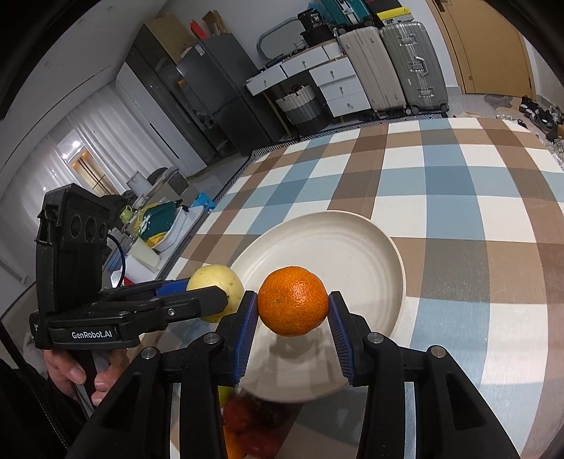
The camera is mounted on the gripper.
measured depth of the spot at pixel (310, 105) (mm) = 1951
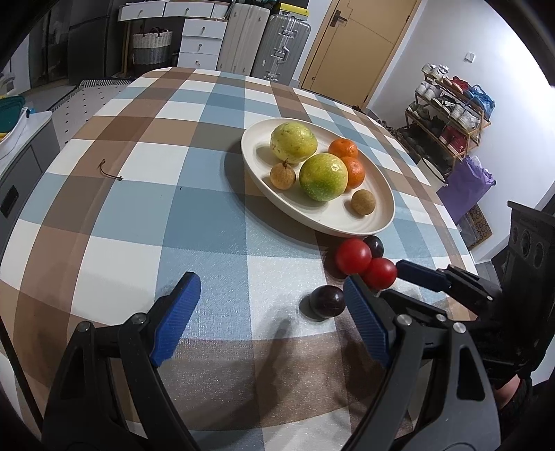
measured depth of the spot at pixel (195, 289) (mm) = 113
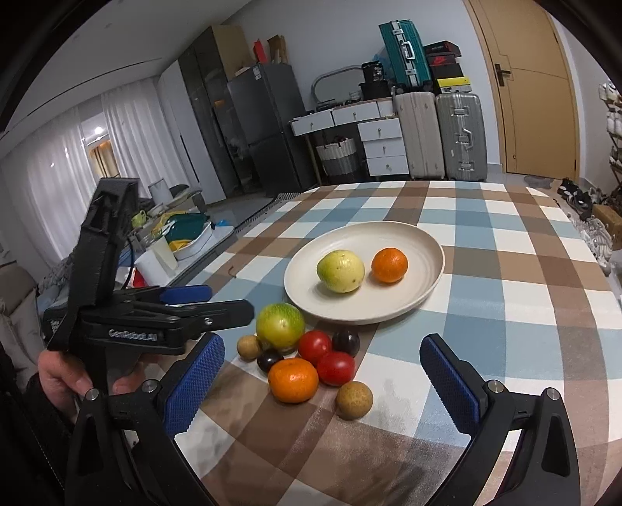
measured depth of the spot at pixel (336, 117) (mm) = 2081
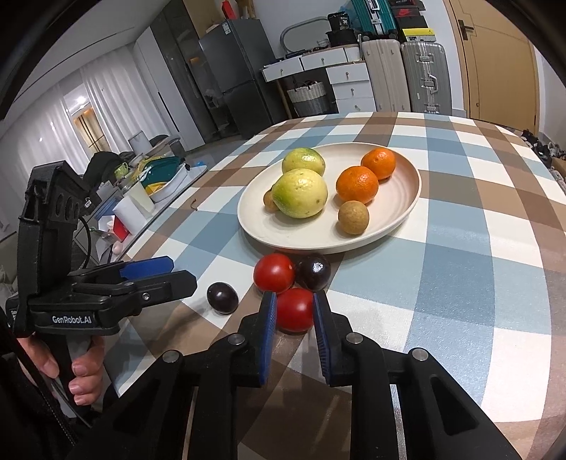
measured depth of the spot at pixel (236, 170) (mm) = 435
